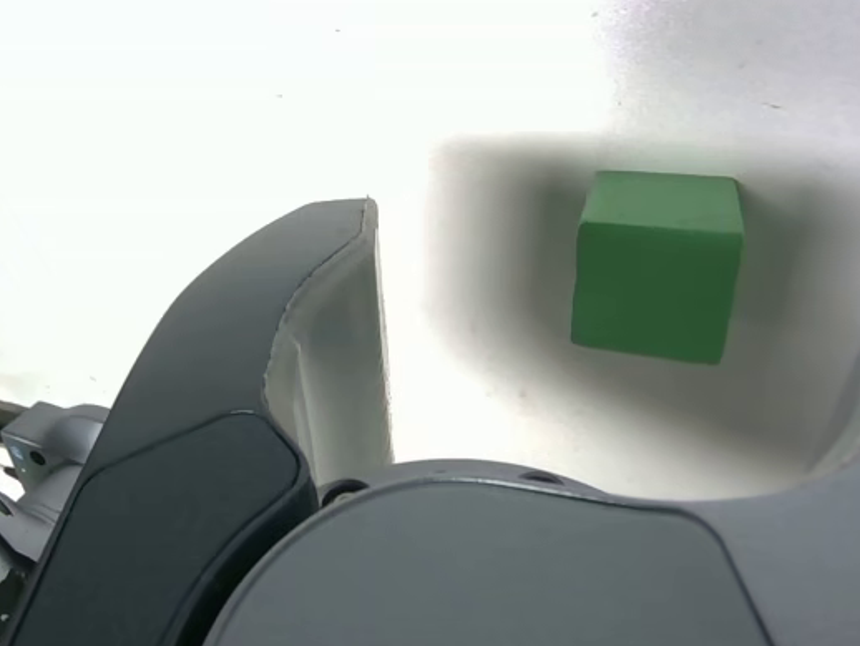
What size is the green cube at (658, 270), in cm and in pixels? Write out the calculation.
Actual size ~ 5.4 cm
Endpoints: (652, 355), (666, 173)
Size in the image = sqrt((666 - 652)**2 + (355 - 173)**2) = 183 px
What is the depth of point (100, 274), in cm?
31.6
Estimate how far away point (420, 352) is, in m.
0.261
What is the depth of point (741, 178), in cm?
18.6
